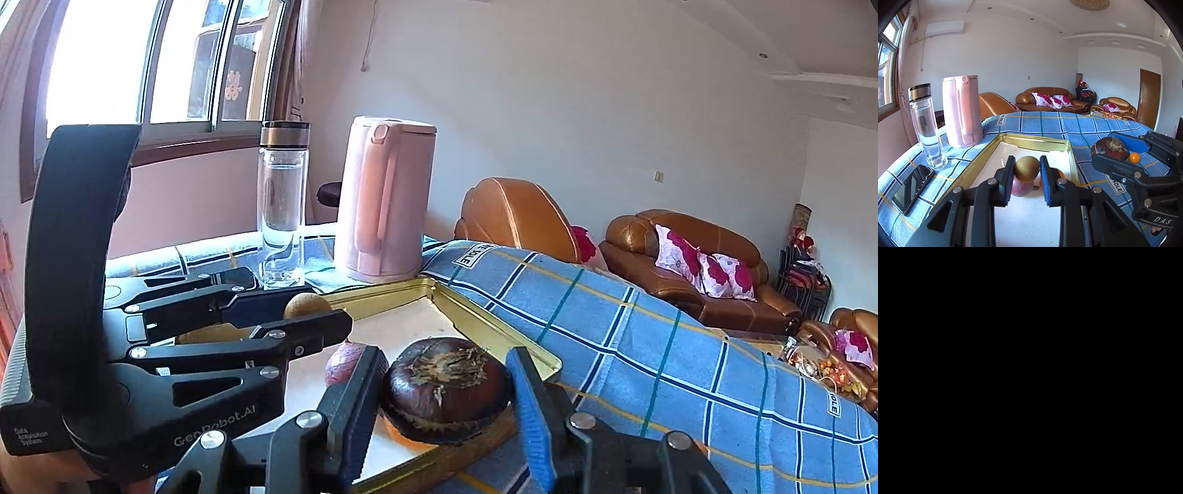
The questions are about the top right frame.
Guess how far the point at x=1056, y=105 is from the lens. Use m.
approx. 2.59 meters
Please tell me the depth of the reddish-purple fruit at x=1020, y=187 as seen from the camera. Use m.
approx. 0.16 meters
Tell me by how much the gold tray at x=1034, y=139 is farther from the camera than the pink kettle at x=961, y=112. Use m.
approx. 0.05 meters
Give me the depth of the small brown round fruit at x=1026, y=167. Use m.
approx. 0.10 meters
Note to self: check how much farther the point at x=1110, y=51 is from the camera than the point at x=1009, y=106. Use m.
approx. 1.36 meters
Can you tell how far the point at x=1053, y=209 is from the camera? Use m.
approx. 0.16 meters
